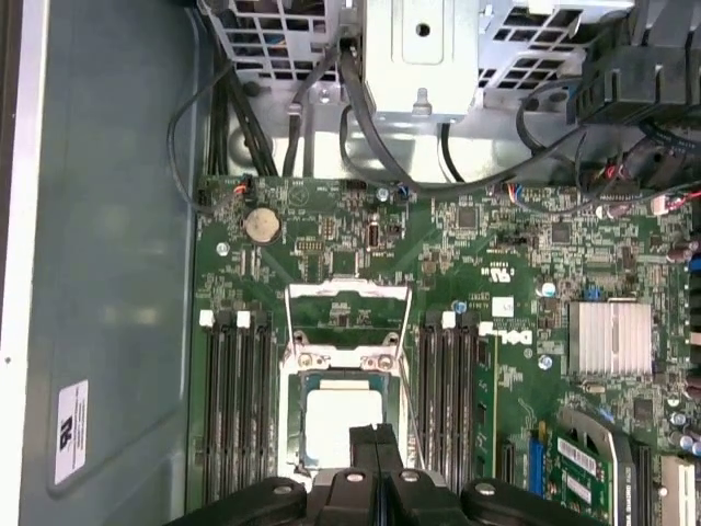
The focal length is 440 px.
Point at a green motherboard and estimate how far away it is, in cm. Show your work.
Position in the image: (432, 315)
Endpoints: (192, 342), (688, 359)
Span in the image = √((688 - 192)² + (359 - 342)²) = 496 px
Actual span ≈ 29.9 cm
Distance from the camera = focal length × actual span / span in the image = 440 × 29.9 / 496 = 26.5 cm
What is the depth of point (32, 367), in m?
0.122
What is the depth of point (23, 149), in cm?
10.9
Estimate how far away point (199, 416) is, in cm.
25.1
